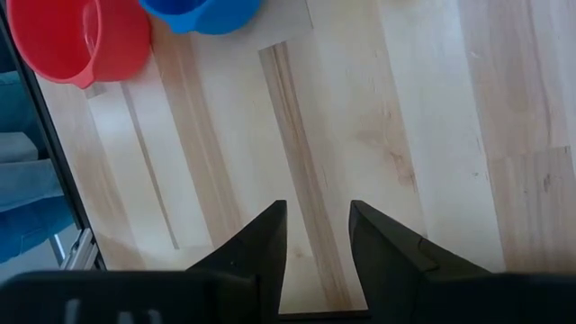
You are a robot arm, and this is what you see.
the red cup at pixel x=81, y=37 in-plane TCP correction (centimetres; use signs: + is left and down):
[18.1, -6.9]
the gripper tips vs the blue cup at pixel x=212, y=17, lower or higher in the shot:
lower
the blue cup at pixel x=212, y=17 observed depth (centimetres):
17.0
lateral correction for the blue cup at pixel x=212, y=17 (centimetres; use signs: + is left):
5.7
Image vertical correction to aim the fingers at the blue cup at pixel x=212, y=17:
up
